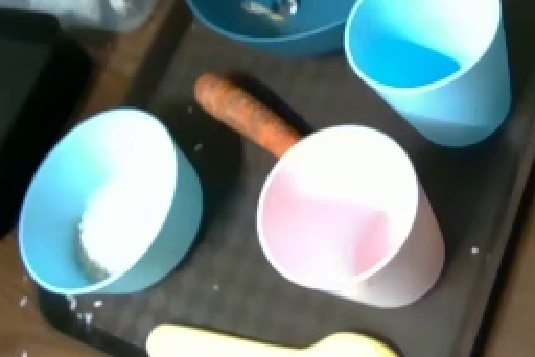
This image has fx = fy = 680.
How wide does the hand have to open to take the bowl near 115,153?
roughly 11.6 centimeters
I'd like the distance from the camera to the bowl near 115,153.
roughly 44.3 centimeters
